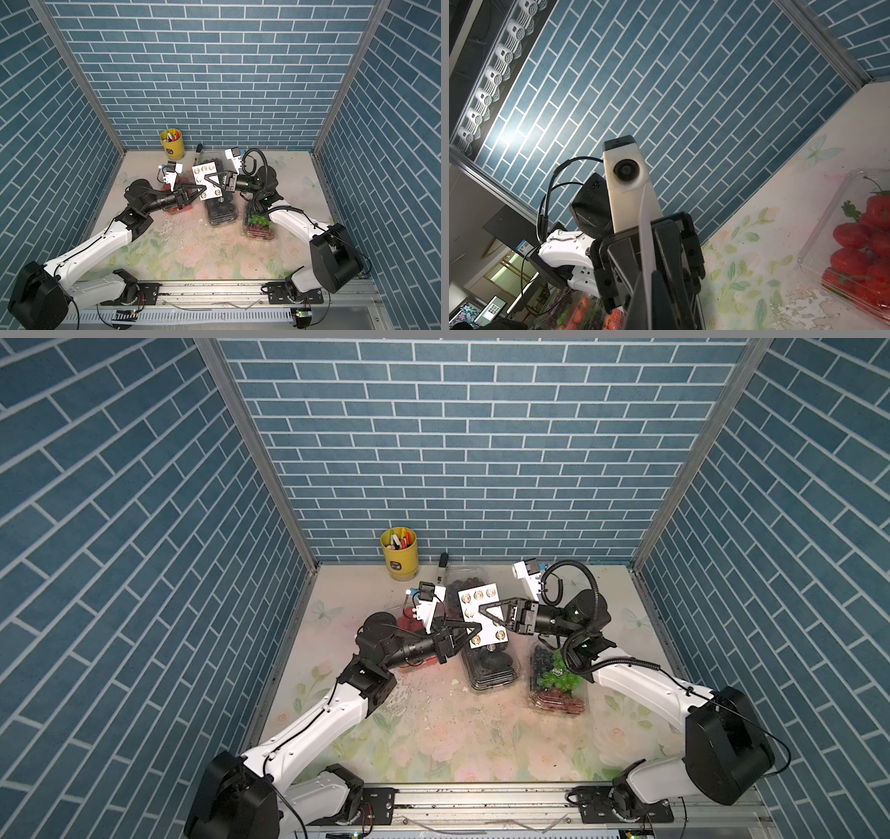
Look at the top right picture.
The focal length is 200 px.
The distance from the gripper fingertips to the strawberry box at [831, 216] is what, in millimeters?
394 millimeters.
